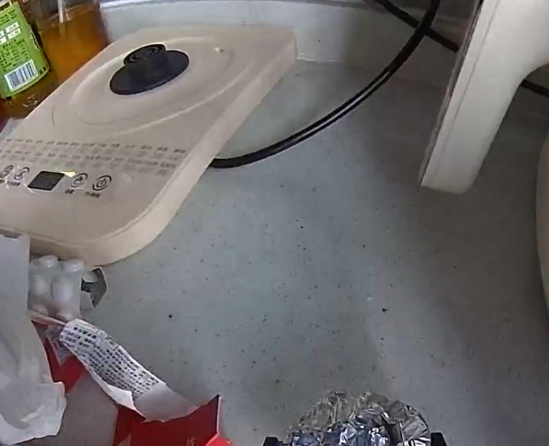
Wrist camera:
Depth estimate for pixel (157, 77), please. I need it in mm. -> approximately 278 millimeters
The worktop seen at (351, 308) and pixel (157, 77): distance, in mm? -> approximately 202 millimeters
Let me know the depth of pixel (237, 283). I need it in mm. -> approximately 198 millimeters
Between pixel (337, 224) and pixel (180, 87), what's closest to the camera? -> pixel (337, 224)
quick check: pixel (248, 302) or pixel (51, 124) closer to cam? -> pixel (248, 302)
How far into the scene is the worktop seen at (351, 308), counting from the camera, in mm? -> approximately 182 millimeters
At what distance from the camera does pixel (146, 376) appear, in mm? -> approximately 145 millimeters
